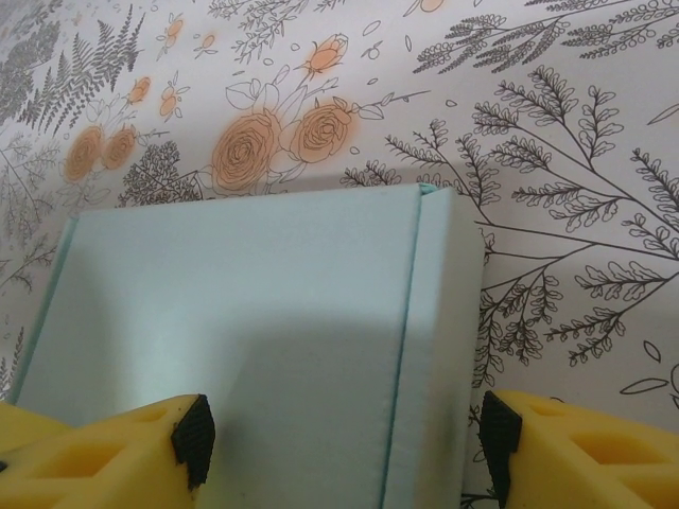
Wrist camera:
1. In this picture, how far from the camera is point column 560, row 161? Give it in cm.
11.7 cm
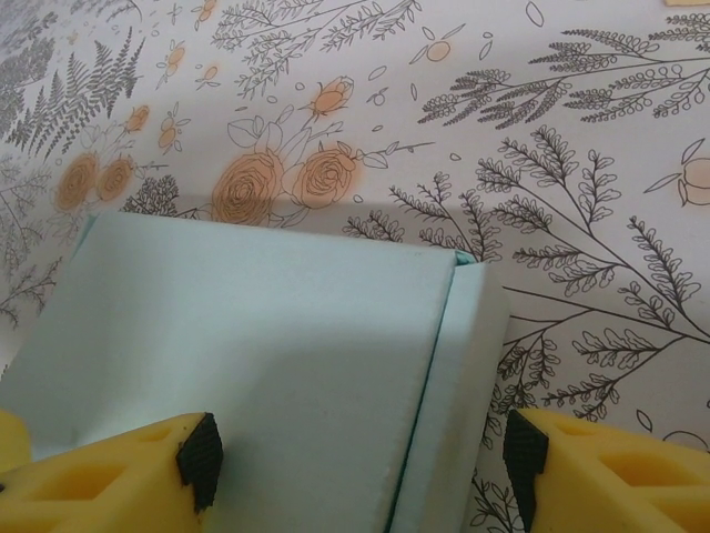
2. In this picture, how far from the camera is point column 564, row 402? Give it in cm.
11.0 cm
